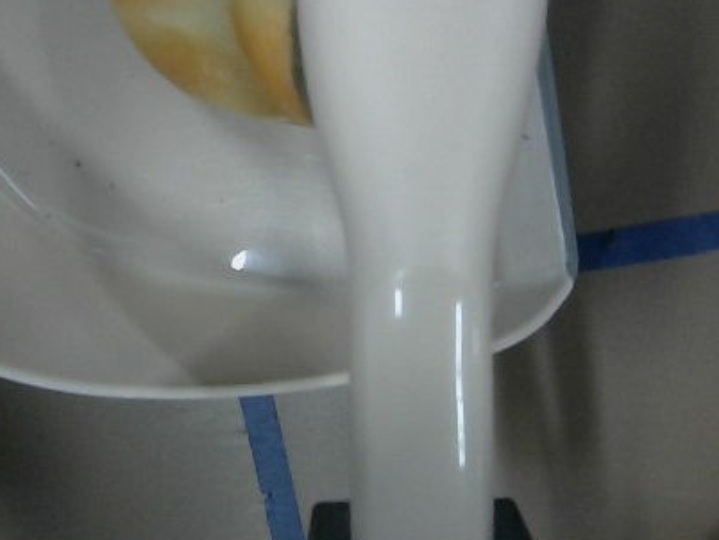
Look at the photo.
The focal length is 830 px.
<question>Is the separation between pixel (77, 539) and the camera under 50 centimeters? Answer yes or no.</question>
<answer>Yes</answer>
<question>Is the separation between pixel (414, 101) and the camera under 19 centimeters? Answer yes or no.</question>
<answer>Yes</answer>
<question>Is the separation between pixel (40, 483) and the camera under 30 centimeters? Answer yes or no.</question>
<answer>Yes</answer>
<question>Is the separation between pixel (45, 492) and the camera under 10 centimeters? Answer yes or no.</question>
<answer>No</answer>
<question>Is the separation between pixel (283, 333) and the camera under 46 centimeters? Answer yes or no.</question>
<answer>Yes</answer>
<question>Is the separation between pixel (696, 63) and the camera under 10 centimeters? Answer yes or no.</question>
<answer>No</answer>
